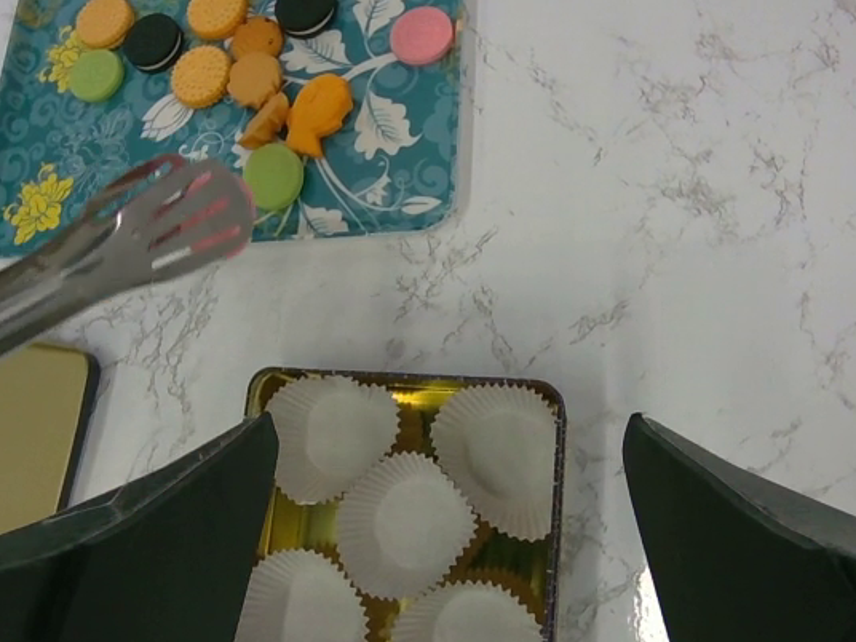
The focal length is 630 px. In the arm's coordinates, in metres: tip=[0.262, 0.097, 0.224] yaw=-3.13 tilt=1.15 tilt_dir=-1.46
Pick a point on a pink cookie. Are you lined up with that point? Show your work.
Pink cookie: at (422, 32)
Spot straight below the gripper: (533, 483)
Offset right in the picture ≈ -0.062 m
Offset up in the picture ≈ 0.302 m
Picture right, in the arm's axes = (cos(yaw), sin(yaw)) = (cos(-3.13), sin(-3.13)) = (-1.000, -0.012)
Picture up, in the arm's axes = (-sin(yaw), cos(yaw)) = (0.012, -1.000)
Move = offset right × picture right + offset up × picture up = -0.062 × (-1.000, -0.012) + 0.302 × (0.012, -1.000) = (0.066, -0.301) m
Target = tip + move = (0.262, 0.097) + (0.066, -0.301) = (0.328, -0.204) m
Length of the move = √(0.066² + (-0.301)²) = 0.308 m
Lined up (within 0.02 m)? 0.308 ≥ 0.02, so no
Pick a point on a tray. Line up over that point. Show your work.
Tray: at (384, 178)
Spot straight below the gripper: (533, 483)
Offset right in the picture ≈ -0.090 m
Offset up in the picture ≈ 0.199 m
Picture right, in the arm's axes = (cos(yaw), sin(yaw)) = (cos(-3.13), sin(-3.13)) = (-1.000, -0.012)
Picture up, in the arm's axes = (-sin(yaw), cos(yaw)) = (0.012, -1.000)
Move = offset right × picture right + offset up × picture up = -0.090 × (-1.000, -0.012) + 0.199 × (0.012, -1.000) = (0.092, -0.198) m
Target = tip + move = (0.262, 0.097) + (0.092, -0.198) = (0.354, -0.101) m
Length of the move = √(0.092² + (-0.198)²) = 0.218 m
Lined up to begin with (within 0.02 m)? 0.218 ≥ 0.02, so no
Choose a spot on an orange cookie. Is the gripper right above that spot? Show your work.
Orange cookie: at (198, 80)
Spot straight below the gripper: (533, 483)
Offset right in the picture ≈ -0.227 m
Offset up in the picture ≈ 0.289 m
Picture right, in the arm's axes = (cos(yaw), sin(yaw)) = (cos(-3.13), sin(-3.13)) = (-1.000, -0.012)
Picture up, in the arm's axes = (-sin(yaw), cos(yaw)) = (0.012, -1.000)
Move = offset right × picture right + offset up × picture up = -0.227 × (-1.000, -0.012) + 0.289 × (0.012, -1.000) = (0.230, -0.286) m
Target = tip + move = (0.262, 0.097) + (0.230, -0.286) = (0.492, -0.189) m
Length of the move = √(0.230² + (-0.286)²) = 0.367 m
Lined up (within 0.02 m)? 0.367 ≥ 0.02, so no
